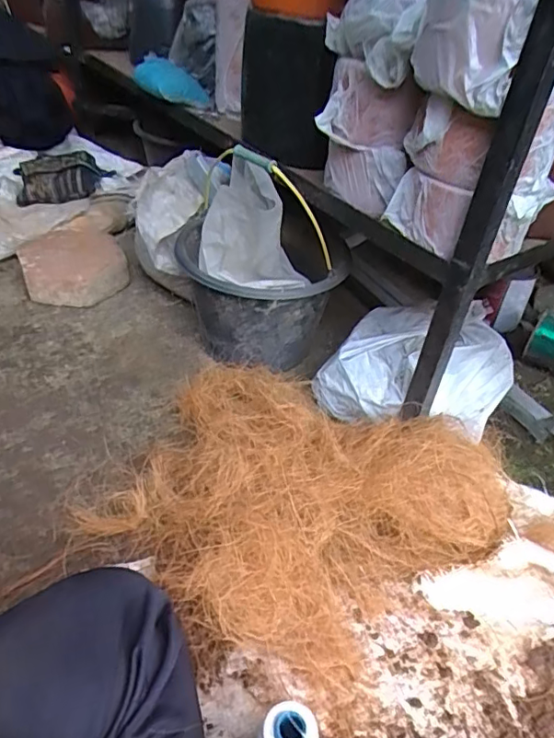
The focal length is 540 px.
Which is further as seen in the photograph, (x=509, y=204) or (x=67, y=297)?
(x=67, y=297)

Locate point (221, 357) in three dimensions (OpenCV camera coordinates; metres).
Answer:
(-0.093, -0.019, 0.905)

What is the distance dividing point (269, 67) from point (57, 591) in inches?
29.56

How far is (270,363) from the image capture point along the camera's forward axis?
0.905 metres

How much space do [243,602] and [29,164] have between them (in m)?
1.195

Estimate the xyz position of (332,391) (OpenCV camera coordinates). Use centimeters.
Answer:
(8.5, 3.4, 82.7)

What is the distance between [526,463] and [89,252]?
0.886m

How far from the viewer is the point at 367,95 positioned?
632 millimetres

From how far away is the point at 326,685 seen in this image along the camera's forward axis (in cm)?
55.4

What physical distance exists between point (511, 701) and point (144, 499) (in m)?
0.454

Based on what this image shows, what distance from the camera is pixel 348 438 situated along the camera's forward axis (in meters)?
0.705

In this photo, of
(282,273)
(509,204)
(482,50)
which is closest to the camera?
(482,50)

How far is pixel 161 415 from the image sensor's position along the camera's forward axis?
0.851 m

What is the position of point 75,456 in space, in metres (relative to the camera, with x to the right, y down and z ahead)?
(-0.288, 0.126, 0.774)

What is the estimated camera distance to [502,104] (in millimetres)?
506

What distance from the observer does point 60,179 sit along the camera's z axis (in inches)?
47.86

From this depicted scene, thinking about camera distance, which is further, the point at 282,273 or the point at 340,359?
the point at 282,273

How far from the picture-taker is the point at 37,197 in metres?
1.208

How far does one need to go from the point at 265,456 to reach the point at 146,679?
311mm

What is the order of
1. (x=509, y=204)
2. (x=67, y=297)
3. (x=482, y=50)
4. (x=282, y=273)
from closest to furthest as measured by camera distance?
(x=482, y=50)
(x=509, y=204)
(x=282, y=273)
(x=67, y=297)

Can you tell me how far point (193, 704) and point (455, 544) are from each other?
1.118 feet

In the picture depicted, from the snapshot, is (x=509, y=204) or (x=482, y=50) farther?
(x=509, y=204)

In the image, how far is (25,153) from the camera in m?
1.380
